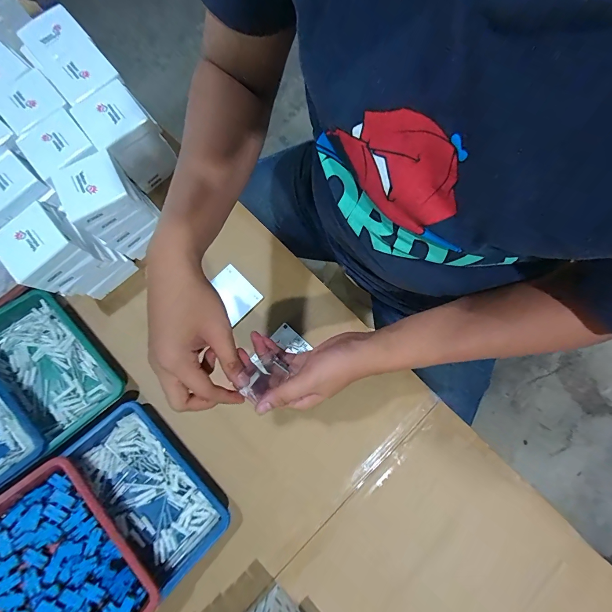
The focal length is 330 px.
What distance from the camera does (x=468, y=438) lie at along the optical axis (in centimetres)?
50.9

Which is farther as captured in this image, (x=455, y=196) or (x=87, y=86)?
(x=87, y=86)

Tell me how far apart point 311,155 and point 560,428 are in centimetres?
131.8

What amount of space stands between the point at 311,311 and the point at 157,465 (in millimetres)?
335

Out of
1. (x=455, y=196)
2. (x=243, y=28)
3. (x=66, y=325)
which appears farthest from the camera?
(x=66, y=325)

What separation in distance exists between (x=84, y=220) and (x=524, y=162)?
1.665 ft

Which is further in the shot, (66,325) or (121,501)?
(66,325)

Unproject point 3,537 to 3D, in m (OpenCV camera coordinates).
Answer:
(-0.383, 0.294, 0.416)

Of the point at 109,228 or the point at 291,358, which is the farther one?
the point at 109,228

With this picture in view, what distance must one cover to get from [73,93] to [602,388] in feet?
5.515

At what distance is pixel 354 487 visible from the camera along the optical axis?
0.509 metres

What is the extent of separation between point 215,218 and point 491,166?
0.259m

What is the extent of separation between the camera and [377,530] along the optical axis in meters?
0.494

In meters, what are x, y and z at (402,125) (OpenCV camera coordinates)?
(0.072, -0.135, 0.245)

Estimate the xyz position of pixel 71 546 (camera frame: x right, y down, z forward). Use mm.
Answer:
(-306, 314, 429)

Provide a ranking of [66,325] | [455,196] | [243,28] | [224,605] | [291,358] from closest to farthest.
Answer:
[455,196], [243,28], [291,358], [224,605], [66,325]

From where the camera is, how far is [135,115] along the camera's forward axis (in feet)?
1.579

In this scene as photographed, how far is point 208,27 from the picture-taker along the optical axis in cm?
34.0

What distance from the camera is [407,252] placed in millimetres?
344

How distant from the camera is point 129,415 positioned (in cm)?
50.6

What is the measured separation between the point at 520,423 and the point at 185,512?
1.228 metres

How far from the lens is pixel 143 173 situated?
22.06 inches

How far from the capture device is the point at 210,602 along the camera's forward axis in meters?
0.470
